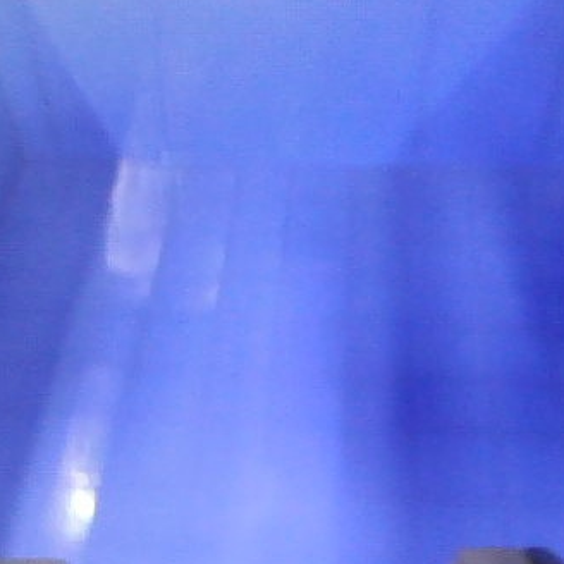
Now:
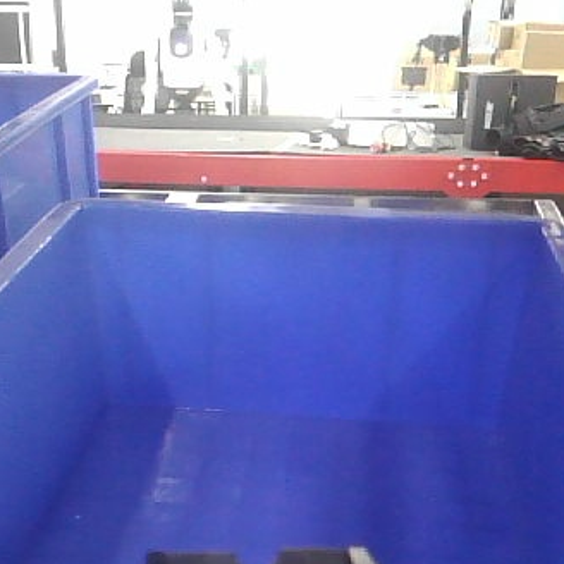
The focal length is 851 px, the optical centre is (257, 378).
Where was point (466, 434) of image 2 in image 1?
[533, 181]
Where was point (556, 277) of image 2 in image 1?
out of view
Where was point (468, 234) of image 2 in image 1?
out of view
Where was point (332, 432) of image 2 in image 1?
[344, 188]
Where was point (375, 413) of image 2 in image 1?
[403, 155]
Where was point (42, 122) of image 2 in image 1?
out of view
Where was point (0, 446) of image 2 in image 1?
out of view
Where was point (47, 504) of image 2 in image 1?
out of view
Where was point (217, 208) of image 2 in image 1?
out of view
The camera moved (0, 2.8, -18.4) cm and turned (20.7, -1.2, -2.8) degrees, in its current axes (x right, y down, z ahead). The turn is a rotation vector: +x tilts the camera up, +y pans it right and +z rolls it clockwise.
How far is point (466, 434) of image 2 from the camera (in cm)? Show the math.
Same point in image 1: (533, 181)
Lens distortion: small
With the camera's turn undone = (533, 181) rotated by (-20.7, 1.2, 2.8) degrees = (551, 506)
Parallax in x = 551 - 466 = 85 px
Pixels from centre = 551 - 257 = 294 px
Depth = (focal length * move right - pixels from centre * move ahead) / parallax = (851 * 0 - 294 * (-18.4)) / 85 = (0 - (-5409.6)) / 85 = 5409.6 / 85 = 63.6 cm
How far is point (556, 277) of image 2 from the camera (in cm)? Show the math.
Same point in image 1: out of view, so can't triangulate
Estimated depth ~ 51.9 cm
